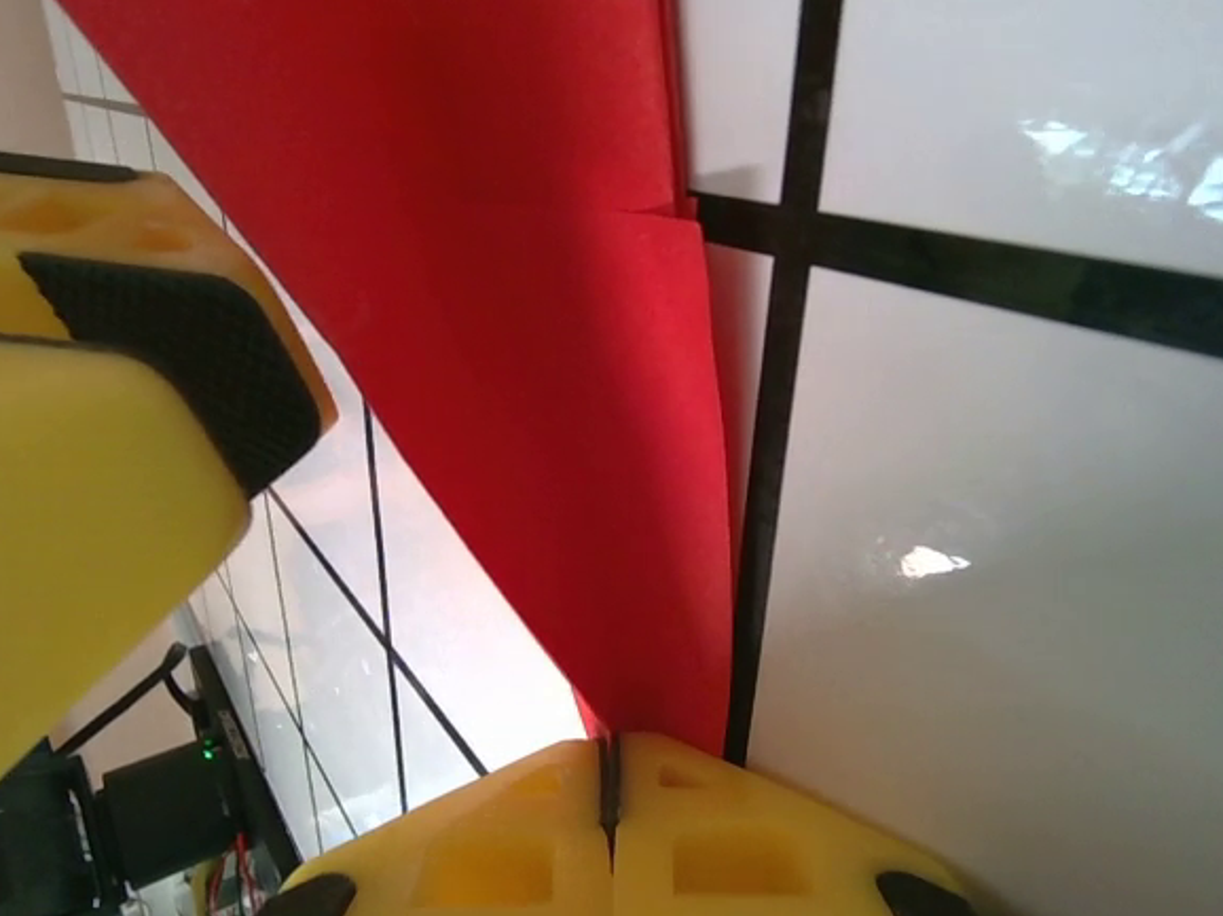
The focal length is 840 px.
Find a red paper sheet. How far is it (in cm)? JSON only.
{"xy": [436, 138], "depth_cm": 7.5}
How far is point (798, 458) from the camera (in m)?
0.07
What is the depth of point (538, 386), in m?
0.08
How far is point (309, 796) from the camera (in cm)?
31.2
